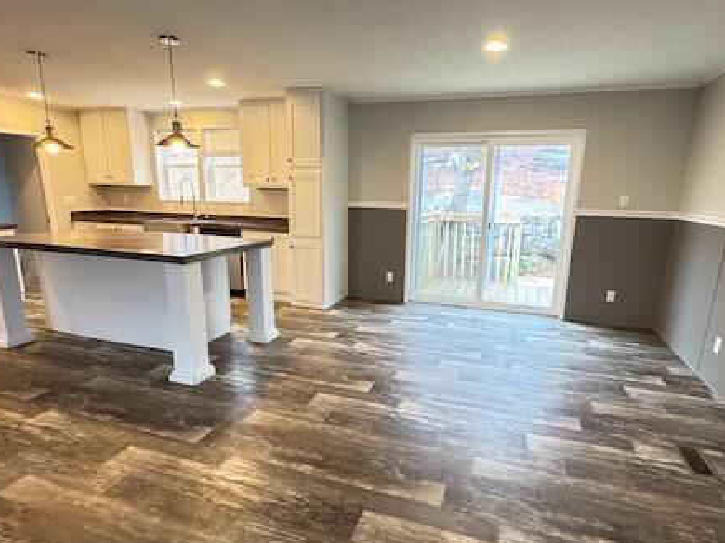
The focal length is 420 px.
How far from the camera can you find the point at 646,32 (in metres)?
2.74

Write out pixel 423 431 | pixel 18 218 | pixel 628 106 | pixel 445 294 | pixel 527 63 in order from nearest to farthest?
pixel 423 431, pixel 527 63, pixel 628 106, pixel 445 294, pixel 18 218

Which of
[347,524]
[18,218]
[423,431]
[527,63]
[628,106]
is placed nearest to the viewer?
[347,524]

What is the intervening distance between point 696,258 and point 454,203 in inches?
95.9

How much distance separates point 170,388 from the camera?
300 centimetres

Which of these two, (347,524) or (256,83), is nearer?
(347,524)

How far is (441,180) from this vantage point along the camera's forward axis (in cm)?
508

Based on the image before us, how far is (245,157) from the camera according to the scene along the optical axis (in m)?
5.41

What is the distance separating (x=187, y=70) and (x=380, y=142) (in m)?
2.17

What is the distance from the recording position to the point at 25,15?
2.76 meters

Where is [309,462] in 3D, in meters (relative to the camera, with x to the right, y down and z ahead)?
(-0.28, 1.02, 2.19)

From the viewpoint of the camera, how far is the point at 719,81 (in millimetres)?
3529

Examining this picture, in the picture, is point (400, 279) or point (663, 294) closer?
point (663, 294)

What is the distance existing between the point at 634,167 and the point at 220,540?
471 centimetres

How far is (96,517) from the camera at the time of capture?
1.82 metres

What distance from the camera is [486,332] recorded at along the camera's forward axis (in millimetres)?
4243

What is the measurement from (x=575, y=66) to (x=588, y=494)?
3242 mm

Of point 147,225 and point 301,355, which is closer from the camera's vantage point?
point 301,355

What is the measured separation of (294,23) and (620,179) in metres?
3.49

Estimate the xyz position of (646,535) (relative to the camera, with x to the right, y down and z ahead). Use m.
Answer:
(1.22, 1.14, 1.72)

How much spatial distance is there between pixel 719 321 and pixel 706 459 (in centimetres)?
130

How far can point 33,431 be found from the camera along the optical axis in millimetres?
2447

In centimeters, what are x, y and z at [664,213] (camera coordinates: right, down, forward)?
(305, -57, 417)
